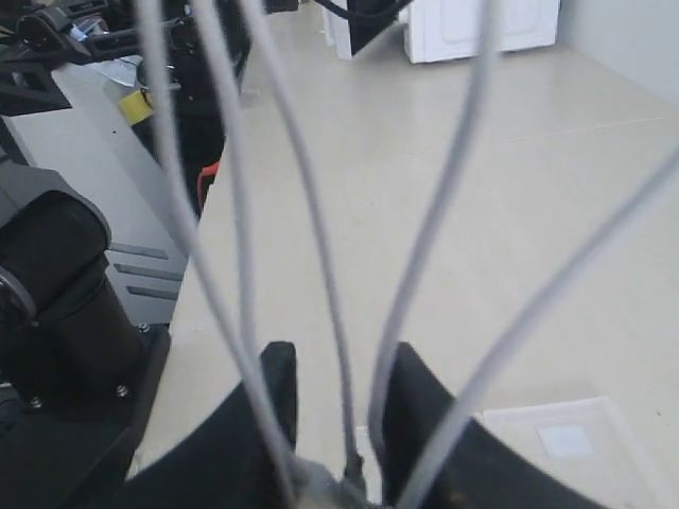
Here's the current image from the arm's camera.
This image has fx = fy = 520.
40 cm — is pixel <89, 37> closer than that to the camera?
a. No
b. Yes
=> a
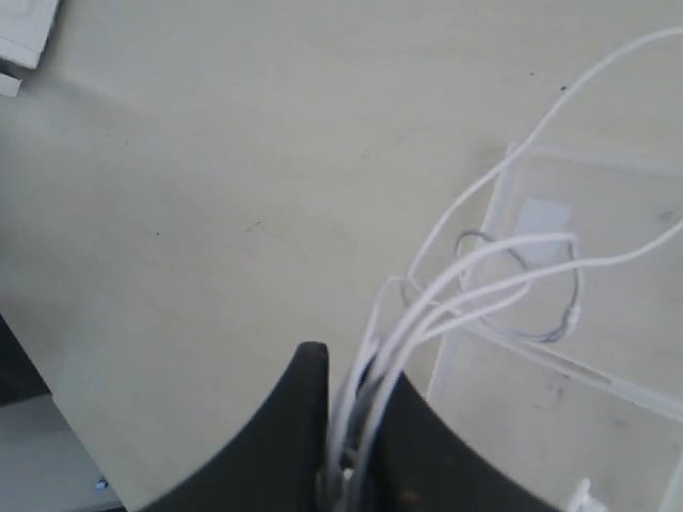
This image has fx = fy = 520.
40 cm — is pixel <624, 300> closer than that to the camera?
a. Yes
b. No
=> a
